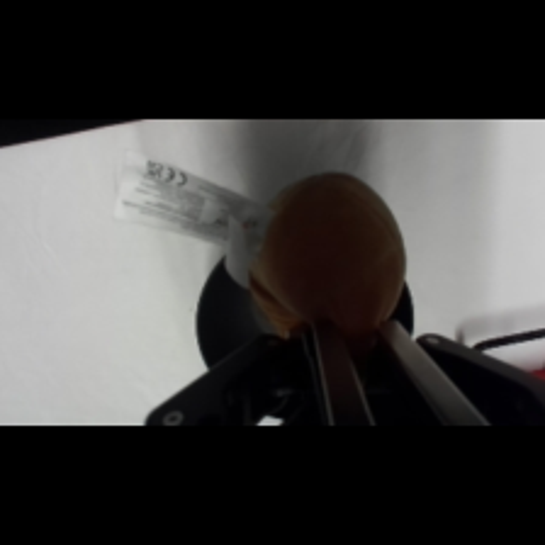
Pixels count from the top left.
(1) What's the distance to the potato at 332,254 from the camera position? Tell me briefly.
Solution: Roughly 12.1 cm.
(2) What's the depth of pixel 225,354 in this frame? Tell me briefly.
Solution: Estimated at 26.5 cm.
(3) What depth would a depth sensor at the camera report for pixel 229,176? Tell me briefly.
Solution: Approximately 26.7 cm.
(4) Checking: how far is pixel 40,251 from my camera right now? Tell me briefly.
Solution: Close to 28.8 cm.
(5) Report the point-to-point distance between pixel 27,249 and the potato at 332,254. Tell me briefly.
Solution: Somewhere around 31.3 cm.
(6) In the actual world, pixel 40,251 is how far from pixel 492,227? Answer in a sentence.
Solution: My estimate is 43.3 cm.
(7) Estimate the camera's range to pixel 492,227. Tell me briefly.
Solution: Around 27.4 cm.
